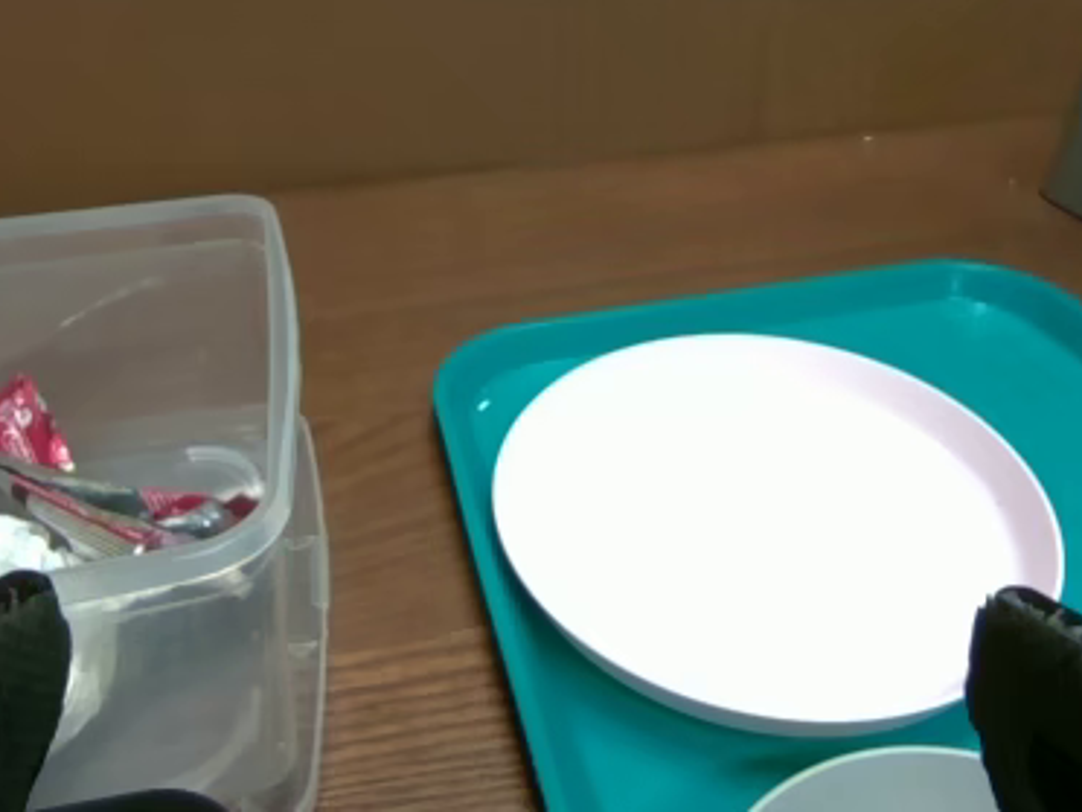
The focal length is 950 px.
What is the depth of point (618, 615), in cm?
29.9
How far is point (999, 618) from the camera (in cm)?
9.1
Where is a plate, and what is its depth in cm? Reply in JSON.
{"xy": [769, 516], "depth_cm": 33.7}
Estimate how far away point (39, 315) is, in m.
0.342
